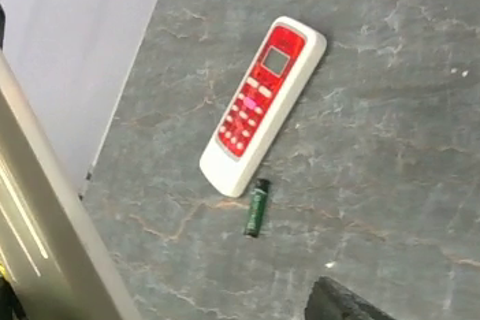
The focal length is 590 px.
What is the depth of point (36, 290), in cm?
13.7
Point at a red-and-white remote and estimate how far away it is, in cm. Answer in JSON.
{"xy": [291, 48], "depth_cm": 41.1}
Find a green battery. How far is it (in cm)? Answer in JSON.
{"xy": [260, 193], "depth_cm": 42.7}
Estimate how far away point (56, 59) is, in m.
0.69
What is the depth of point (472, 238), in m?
0.29
